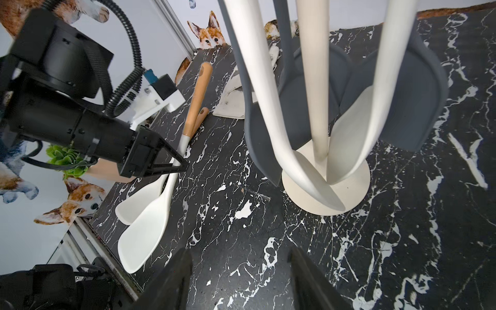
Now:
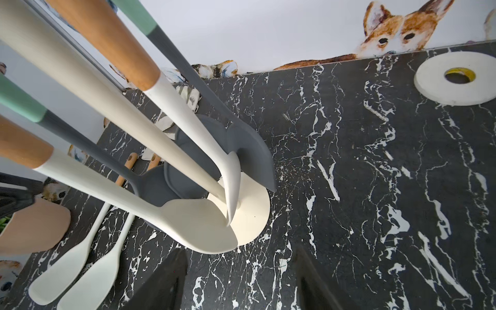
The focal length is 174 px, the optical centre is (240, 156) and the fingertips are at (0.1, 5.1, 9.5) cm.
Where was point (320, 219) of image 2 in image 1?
[450, 206]
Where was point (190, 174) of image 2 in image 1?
[315, 110]
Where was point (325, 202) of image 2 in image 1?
[460, 186]
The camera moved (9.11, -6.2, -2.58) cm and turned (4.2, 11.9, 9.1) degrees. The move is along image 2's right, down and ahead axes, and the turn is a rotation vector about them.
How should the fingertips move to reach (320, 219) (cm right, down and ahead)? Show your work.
Match in image 1: (450, 206)
Lens distortion: small
Without the rotation = (450, 206) rotated by (-4.2, -11.9, -9.1) degrees = (385, 183)
Shift in x = 385 - 320 = 65 px
Pixels from centre = 385 - 240 = 145 px
Depth = (focal length * move right - pixels from centre * move ahead) / shift = (174 * 9.11 - 145 * (-2.58)) / 65 = (1585.14 - (-374.1)) / 65 = 1959.24 / 65 = 30.1 cm
Right of the camera ~ 13.9 cm
Down from the camera ~ 10.1 cm
From the fingertips = (right, down, depth) - fingertips = (13.9, 10.1, 30.1) - (0.1, 5.1, 9.5) = (13.8, 5.0, 20.6) cm
Is that point where the fingertips would close? no
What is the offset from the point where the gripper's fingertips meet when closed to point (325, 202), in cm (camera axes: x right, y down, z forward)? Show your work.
Match in image 1: (460, 186)
Lens distortion: small
Without the rotation = (460, 186) rotated by (-4.2, -11.9, -9.1) degrees = (388, 166)
Shift in x = 388 - 325 = 63 px
Pixels from centre = 388 - 240 = 148 px
Depth = (focal length * move right - pixels from centre * move ahead) / shift = (174 * 9.11 - 148 * (-2.58)) / 63 = (1585.14 - (-381.84)) / 63 = 1966.98 / 63 = 31.2 cm
Right of the camera ~ 15.3 cm
Down from the camera ~ 7.6 cm
From the fingertips = (right, down, depth) - fingertips = (15.3, 7.6, 31.2) - (0.1, 5.1, 9.5) = (15.2, 2.5, 21.7) cm
Is that point where the fingertips would close? no
